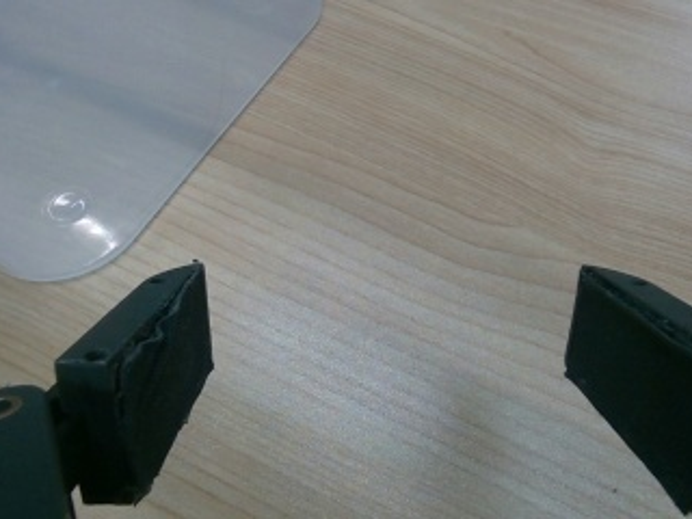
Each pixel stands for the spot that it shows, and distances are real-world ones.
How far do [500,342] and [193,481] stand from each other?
0.314 feet

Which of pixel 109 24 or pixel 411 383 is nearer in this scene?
pixel 411 383

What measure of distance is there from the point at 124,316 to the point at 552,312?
0.125 m

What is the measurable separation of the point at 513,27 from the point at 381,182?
106 mm

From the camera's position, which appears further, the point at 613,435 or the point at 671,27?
the point at 671,27

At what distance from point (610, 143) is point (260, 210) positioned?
0.444 feet

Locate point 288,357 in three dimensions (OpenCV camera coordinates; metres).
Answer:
(-0.017, 0.029, 0.139)

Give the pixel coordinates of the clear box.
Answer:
[52,120]

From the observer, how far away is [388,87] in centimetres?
18.9

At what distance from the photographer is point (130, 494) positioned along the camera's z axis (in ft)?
0.222

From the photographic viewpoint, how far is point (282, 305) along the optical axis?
14.7cm

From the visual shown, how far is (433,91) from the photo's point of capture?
0.189m

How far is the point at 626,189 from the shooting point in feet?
0.559

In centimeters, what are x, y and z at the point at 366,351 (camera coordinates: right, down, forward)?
(0.6, 2.8, 14.1)

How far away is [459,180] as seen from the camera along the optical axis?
17.0cm

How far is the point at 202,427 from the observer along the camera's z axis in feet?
0.427

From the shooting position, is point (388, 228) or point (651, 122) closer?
point (388, 228)

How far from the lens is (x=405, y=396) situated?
13.6 cm
